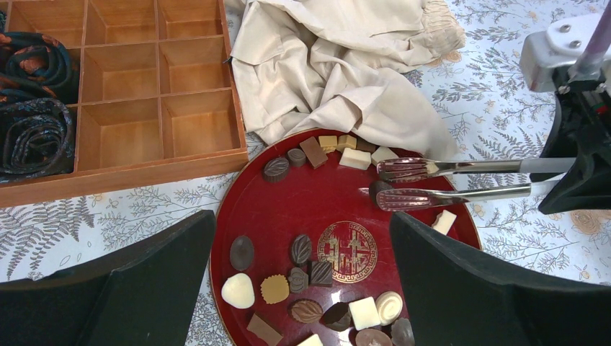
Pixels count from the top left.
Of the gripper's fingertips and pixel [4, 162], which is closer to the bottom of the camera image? The gripper's fingertips.
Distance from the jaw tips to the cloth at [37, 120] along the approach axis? 172 millimetres.
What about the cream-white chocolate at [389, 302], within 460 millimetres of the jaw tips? Yes.
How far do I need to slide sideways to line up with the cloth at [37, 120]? Left by 284 millimetres.
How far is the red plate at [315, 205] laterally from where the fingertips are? Right by 11 millimetres.
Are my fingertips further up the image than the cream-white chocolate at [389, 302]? Yes.
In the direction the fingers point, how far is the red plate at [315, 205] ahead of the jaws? 130 millimetres.
